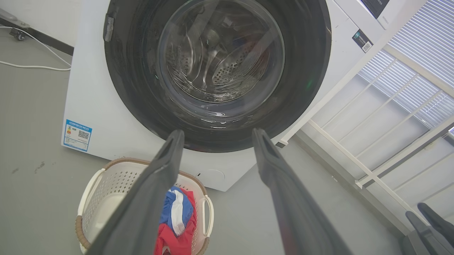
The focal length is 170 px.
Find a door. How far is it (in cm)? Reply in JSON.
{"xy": [131, 81], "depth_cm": 39.6}
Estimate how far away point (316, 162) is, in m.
1.674
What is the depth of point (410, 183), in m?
1.632
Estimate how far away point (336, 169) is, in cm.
182.1
